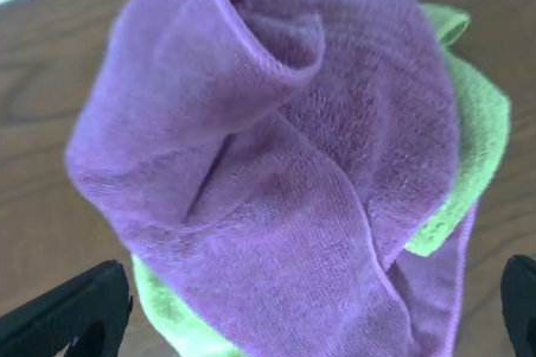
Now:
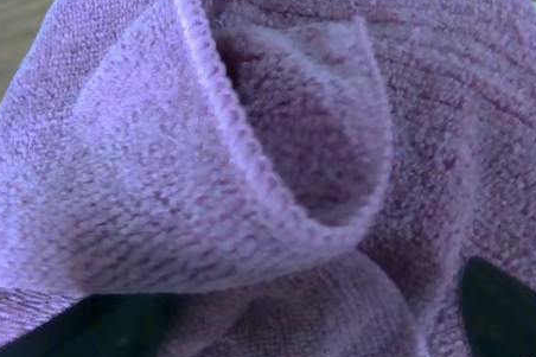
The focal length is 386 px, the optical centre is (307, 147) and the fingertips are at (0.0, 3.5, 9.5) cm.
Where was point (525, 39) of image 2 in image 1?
[414, 29]
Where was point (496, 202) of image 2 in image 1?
[400, 126]
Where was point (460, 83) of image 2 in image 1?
[375, 56]
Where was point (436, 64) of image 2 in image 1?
[362, 45]
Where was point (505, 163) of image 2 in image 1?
[404, 102]
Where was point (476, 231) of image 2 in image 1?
[390, 144]
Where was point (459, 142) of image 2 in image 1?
[375, 89]
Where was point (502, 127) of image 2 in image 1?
[400, 81]
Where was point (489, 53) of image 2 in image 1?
[392, 38]
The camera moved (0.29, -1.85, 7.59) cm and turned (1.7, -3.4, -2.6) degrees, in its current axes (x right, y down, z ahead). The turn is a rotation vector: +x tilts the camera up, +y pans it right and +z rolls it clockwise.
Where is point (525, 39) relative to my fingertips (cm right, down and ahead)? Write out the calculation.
Match in image 1: (414, 29)
Lens distortion: small
With the camera's turn undone = (414, 29) rotated by (-1.7, 3.4, 2.6) degrees = (443, 45)
Parallax in x = 443 - 525 = -82 px
Pixels from centre = 443 - 307 = 136 px
Depth = (focal length * move right - pixels from centre * move ahead) / parallax = (386 * 0.29 - 136 * 7.59) / (-82) = (111.94 - 1032.24) / (-82) = -920.3 / (-82) = 11.2 cm
Right of the camera = (x - centre x) * depth / focal length = (525 - 307) * 11.2 / 386 = 6.3 cm
Down from the camera = (y - centre y) * depth / focal length = (39 - 147) * 11.2 / 386 = -3.1 cm
Offset = (right, down, depth) - fingertips = (6.3, -3.1, 11.2) - (0.0, 3.5, 9.5) = (6.3, -6.6, 1.7) cm
If I closed now, would that point be between the fingertips? no
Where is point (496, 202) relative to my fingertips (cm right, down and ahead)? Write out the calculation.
Match in image 1: (400, 126)
Lens distortion: small
With the camera's turn undone = (400, 126) rotated by (-1.7, 3.4, 2.6) degrees = (425, 142)
Parallax in x = 425 - 496 = -71 px
Pixels from centre = 425 - 307 = 118 px
Depth = (focal length * move right - pixels from centre * move ahead) / parallax = (386 * 0.29 - 118 * 7.59) / (-71) = (111.94 - 895.62) / (-71) = -783.68 / (-71) = 11.0 cm
Right of the camera = (x - centre x) * depth / focal length = (496 - 307) * 11.0 / 386 = 5.4 cm
Down from the camera = (y - centre y) * depth / focal length = (202 - 147) * 11.0 / 386 = 1.6 cm
Offset = (right, down, depth) - fingertips = (5.4, 1.6, 11.0) - (0.0, 3.5, 9.5) = (5.4, -1.9, 1.5) cm
If I closed now, would that point be between the fingertips? no
